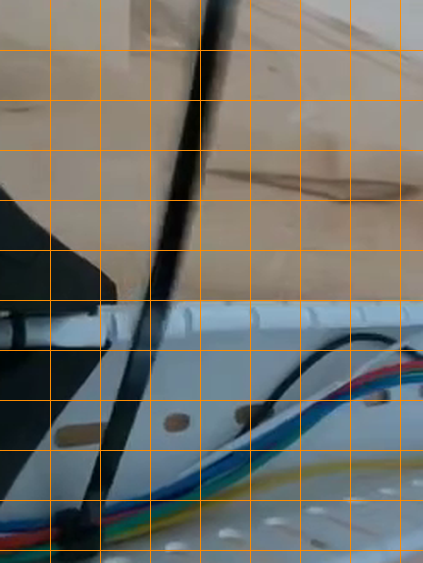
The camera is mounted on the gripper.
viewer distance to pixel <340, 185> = 15.9 centimeters
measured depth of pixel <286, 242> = 14.6 centimeters
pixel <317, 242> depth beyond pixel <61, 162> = 3.6 centimeters
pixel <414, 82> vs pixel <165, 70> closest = Pixel <165, 70>
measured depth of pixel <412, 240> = 17.2 centimeters
